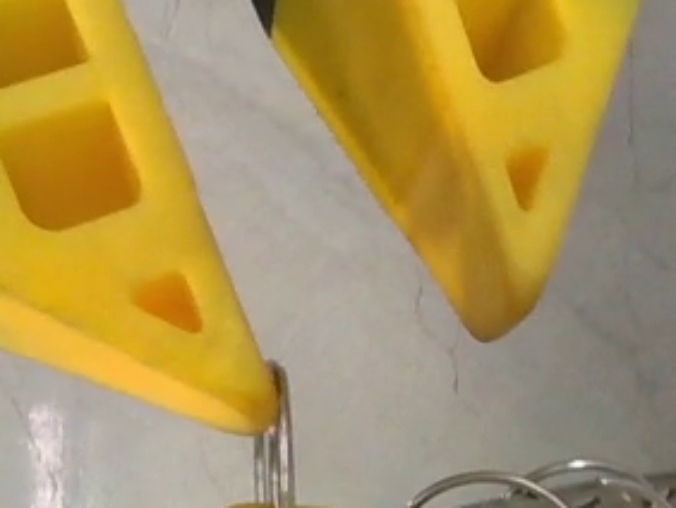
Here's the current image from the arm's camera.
Q1. Find the distance between pixel (646, 15) and the camera. Use centimeters.
A1. 31.4

Q2. quick check: pixel (511, 487) or pixel (32, 61) closer to cam?
A2. pixel (32, 61)

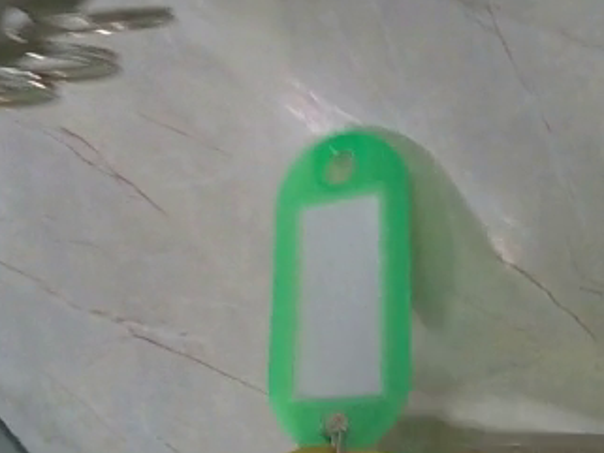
Q3. Find the distance between the single key at (341, 290) and the camera. Use centimeters.
A3. 10.9

Q4. quick check: pixel (535, 173) or pixel (149, 68) closer to cam?
A4. pixel (535, 173)

